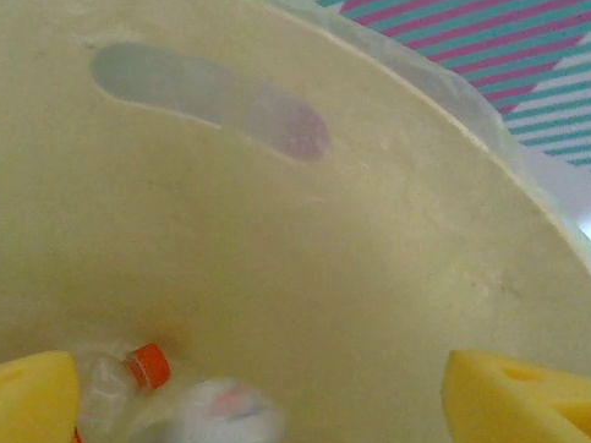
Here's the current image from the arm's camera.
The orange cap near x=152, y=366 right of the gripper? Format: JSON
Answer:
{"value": false}
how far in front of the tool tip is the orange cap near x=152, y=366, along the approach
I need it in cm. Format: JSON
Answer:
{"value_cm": 16.9}
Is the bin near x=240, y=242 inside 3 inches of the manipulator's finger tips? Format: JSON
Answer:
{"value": false}
